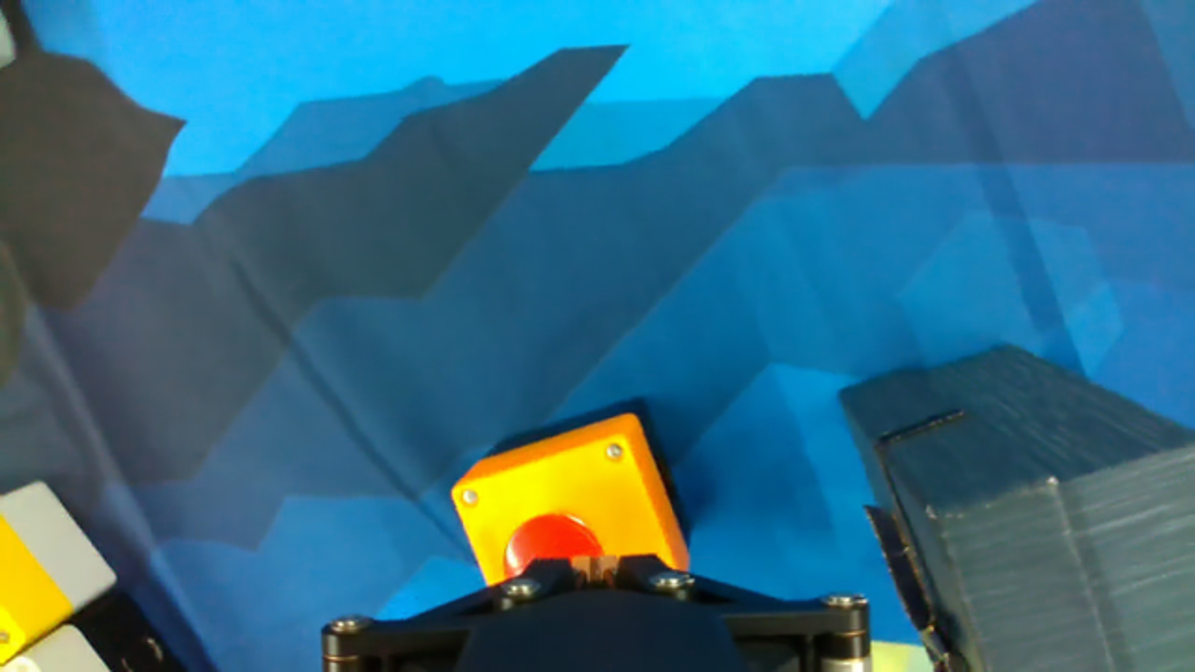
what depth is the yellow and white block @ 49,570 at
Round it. ~44 cm
